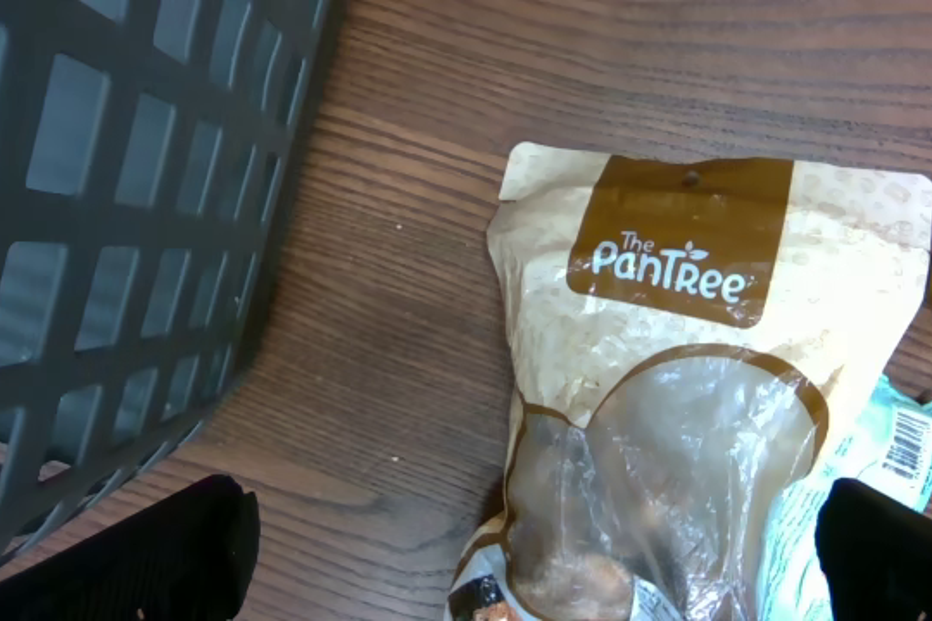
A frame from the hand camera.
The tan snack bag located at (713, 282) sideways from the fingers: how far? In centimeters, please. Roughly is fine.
7 cm right.
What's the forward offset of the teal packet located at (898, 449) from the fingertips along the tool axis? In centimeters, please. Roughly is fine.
10 cm.
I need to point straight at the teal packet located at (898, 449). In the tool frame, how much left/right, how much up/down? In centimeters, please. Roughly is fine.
15 cm right, 7 cm down.
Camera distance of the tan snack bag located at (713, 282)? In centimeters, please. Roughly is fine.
19 cm.
